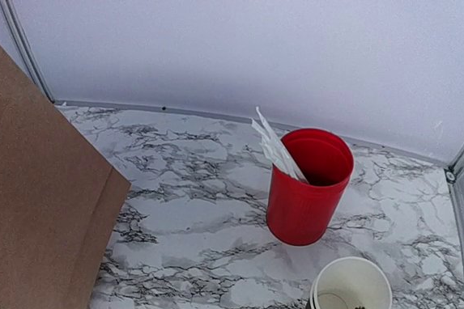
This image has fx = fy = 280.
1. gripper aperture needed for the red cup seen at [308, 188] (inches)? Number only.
3.7
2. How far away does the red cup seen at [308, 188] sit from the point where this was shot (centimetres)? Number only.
31.3
